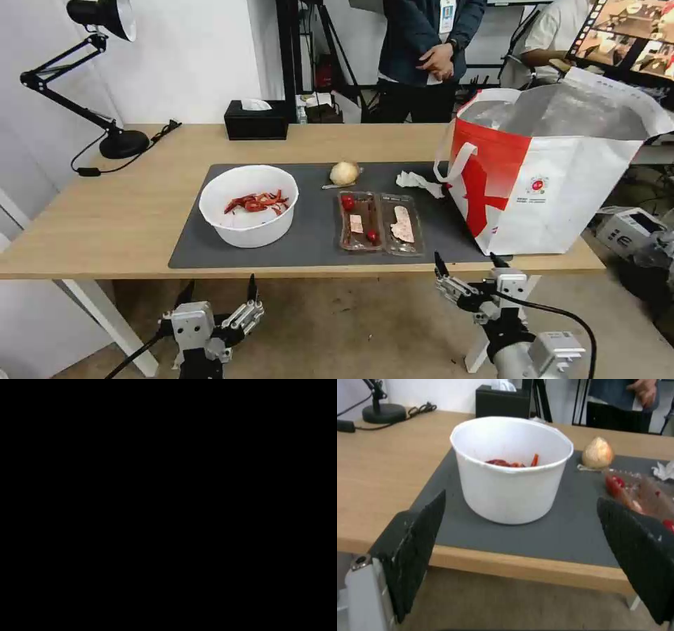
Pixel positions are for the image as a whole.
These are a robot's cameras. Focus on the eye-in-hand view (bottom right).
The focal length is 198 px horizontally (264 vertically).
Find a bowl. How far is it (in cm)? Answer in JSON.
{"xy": [511, 469], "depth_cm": 27.6}
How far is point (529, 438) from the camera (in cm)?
46.4
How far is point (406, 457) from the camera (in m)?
0.509
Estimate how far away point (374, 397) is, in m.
0.694
